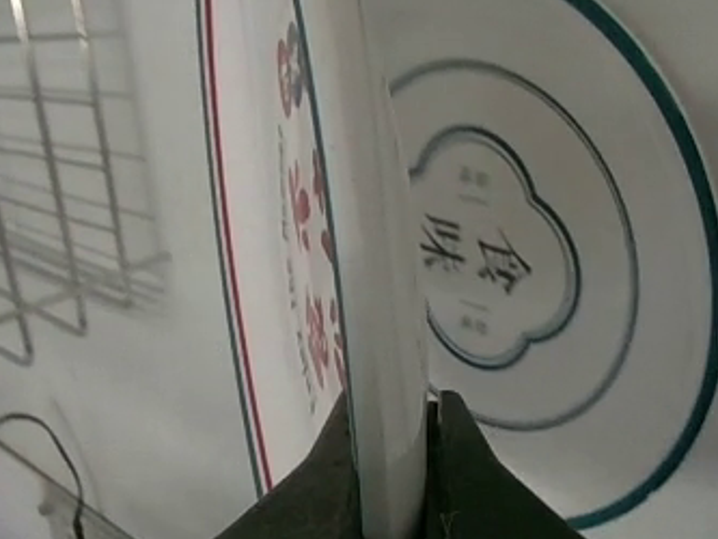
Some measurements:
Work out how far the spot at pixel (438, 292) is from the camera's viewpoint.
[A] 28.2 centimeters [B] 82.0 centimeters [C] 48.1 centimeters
A
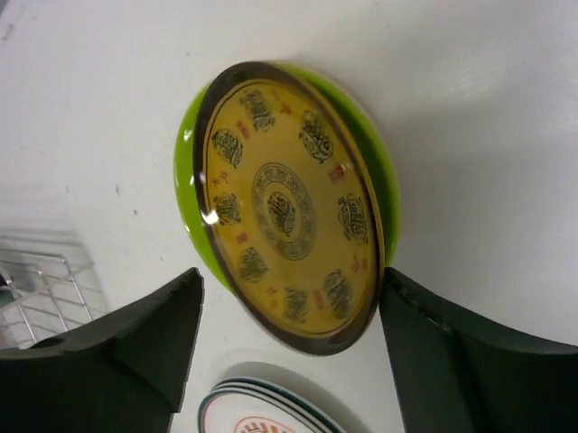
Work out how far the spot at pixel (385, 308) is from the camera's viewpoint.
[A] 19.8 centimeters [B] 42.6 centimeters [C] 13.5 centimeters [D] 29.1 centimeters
C
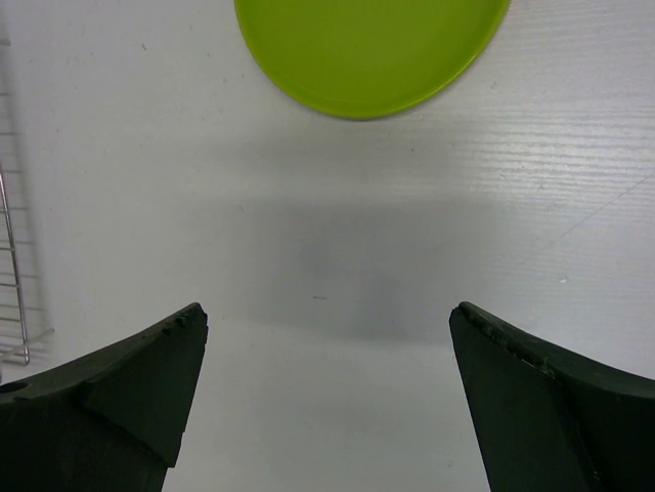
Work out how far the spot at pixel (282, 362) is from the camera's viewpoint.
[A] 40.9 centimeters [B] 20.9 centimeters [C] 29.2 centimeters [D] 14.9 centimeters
C
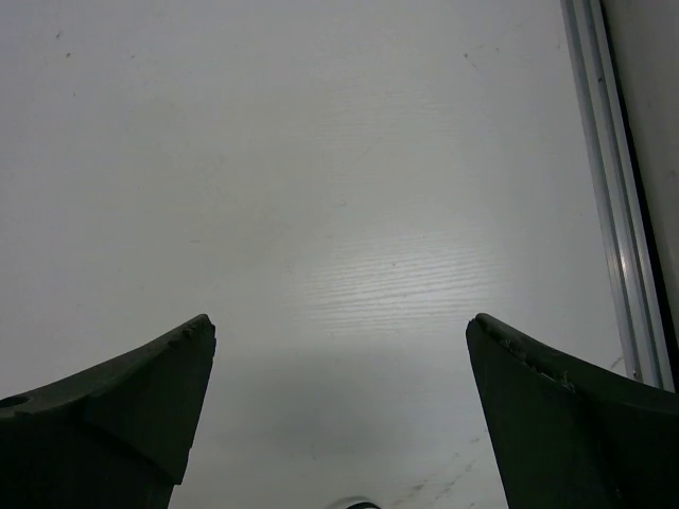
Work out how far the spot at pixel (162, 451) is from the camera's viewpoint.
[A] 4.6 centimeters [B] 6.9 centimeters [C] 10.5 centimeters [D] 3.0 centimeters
C
